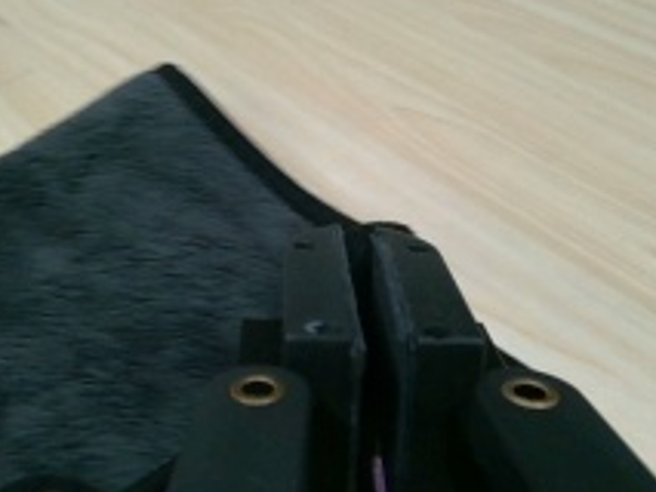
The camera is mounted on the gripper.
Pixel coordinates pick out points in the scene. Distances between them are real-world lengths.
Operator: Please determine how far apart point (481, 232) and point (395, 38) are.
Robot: 110 millimetres
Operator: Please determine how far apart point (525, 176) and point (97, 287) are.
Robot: 143 millimetres
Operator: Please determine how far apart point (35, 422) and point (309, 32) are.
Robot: 195 millimetres
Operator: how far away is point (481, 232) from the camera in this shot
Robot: 214 millimetres
